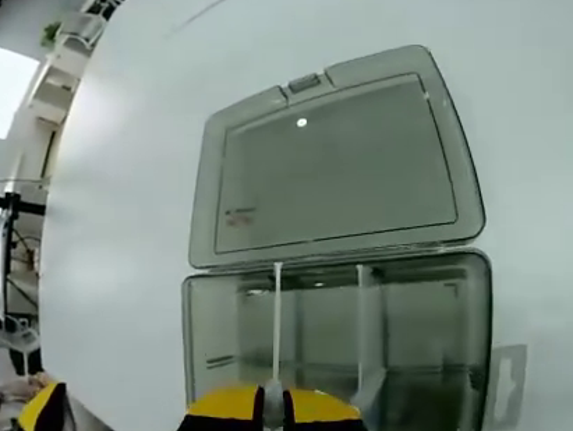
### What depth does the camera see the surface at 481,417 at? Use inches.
3.0 in.

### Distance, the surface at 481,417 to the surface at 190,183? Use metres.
0.264 m.

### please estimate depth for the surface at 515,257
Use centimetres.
11.9 cm.

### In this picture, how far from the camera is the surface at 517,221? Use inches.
4.8 in.

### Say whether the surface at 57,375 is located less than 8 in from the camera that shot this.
Nope.

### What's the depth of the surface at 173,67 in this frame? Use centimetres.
33.2 cm.

